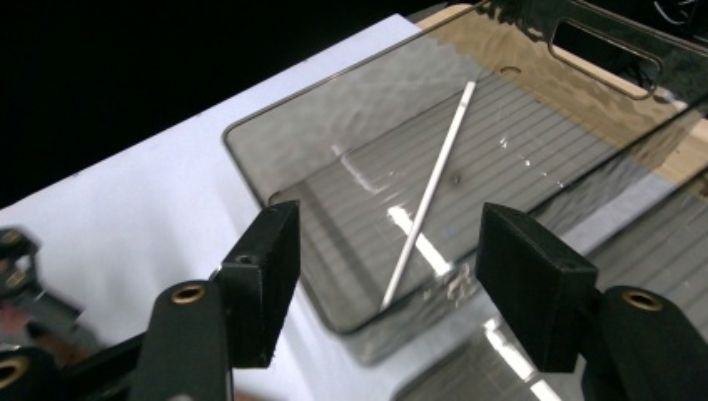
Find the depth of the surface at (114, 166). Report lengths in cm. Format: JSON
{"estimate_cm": 34.5}
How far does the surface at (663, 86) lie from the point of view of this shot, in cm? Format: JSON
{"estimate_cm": 23.2}
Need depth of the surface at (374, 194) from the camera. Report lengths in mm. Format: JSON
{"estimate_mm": 275}
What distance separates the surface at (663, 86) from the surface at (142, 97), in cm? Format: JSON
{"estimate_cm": 64.5}
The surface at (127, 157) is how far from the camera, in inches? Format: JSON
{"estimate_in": 13.7}
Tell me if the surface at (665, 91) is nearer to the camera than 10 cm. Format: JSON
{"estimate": false}
